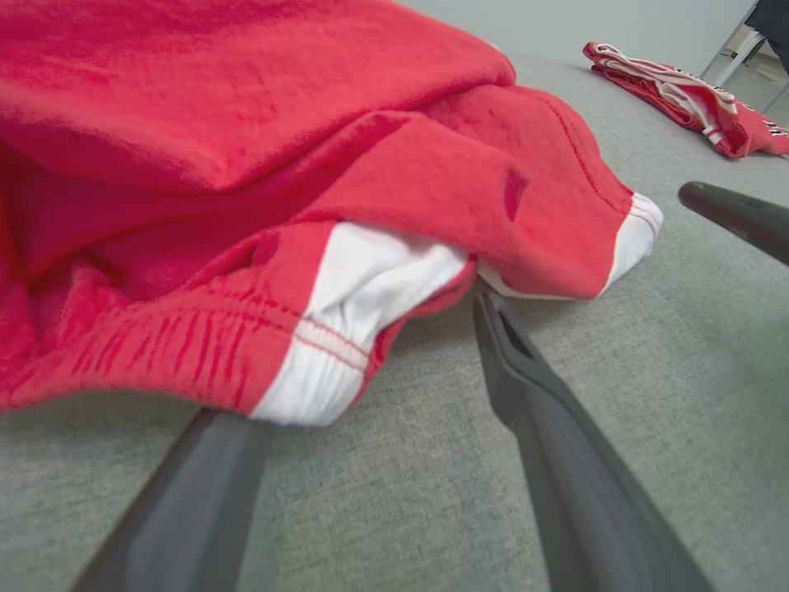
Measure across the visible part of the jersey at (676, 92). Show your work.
Real size: about 21.3 cm
Opposite edges: (596, 42), (776, 156)
Size in the image = sqrt((776 - 596)^2 + (156 - 42)^2) = 213 px
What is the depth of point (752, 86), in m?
1.192
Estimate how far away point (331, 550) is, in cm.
9.5
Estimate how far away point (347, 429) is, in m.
0.112
